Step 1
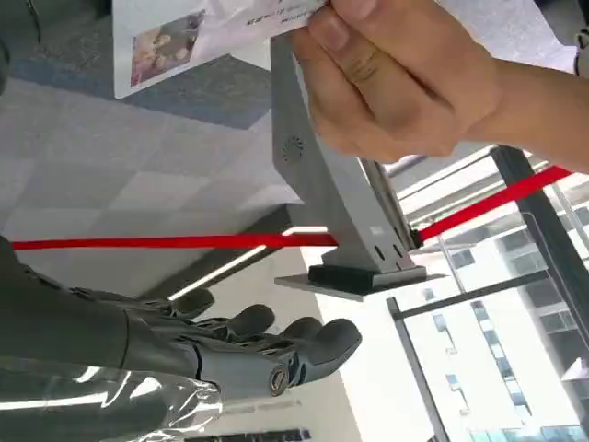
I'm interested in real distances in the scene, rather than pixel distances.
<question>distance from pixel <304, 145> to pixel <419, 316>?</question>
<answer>3.22 m</answer>
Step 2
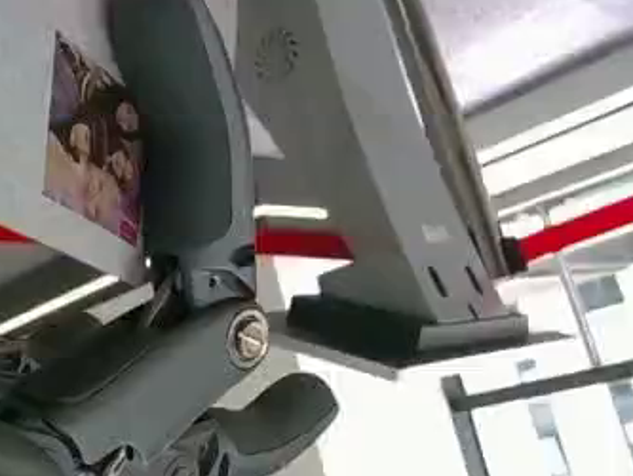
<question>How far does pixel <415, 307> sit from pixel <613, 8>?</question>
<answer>2.22 m</answer>
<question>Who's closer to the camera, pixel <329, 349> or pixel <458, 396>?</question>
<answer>pixel <329, 349></answer>
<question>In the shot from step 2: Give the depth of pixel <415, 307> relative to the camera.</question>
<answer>1.18 m</answer>
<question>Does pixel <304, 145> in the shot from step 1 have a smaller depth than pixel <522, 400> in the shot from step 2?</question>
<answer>yes</answer>
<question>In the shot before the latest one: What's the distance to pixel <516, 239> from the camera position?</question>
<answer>3.65 m</answer>
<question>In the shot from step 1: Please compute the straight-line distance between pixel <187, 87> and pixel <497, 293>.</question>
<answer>3.19 m</answer>
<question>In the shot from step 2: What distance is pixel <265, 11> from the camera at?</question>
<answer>1.36 m</answer>
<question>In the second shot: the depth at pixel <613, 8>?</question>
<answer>3.01 m</answer>
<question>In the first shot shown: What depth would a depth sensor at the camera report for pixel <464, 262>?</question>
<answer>3.90 m</answer>
